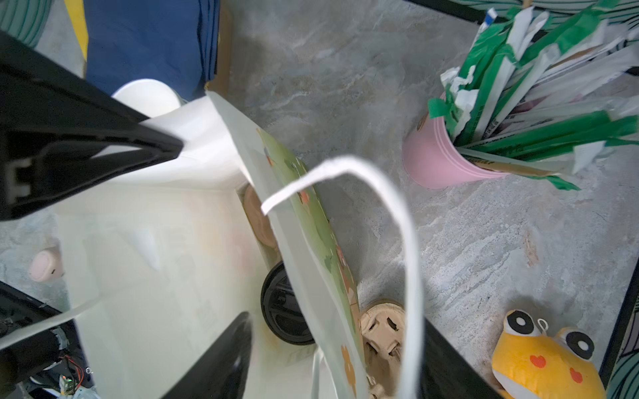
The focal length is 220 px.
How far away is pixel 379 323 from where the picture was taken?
33.4cm

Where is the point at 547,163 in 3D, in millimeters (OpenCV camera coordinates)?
(168, -24, 172)

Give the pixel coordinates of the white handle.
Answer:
[345, 164]

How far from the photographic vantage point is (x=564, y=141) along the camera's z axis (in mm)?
180

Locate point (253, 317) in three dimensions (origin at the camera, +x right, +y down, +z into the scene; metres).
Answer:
(-0.084, 0.126, 0.250)

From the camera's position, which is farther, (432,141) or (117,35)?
(117,35)

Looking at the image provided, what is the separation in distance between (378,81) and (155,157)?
1.145 feet

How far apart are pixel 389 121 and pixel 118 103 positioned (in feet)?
1.14

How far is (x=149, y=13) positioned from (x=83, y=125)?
40.7 centimetres

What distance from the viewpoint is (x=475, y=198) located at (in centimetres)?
36.4

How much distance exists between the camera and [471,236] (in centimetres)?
36.2

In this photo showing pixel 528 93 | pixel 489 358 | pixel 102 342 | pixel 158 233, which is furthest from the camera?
pixel 489 358

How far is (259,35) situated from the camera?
402 mm

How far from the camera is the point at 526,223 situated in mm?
357

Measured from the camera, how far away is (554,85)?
19.0 centimetres

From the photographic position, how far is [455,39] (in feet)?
1.24

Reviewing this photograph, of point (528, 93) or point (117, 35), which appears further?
point (117, 35)

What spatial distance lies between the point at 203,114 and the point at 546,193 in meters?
0.48
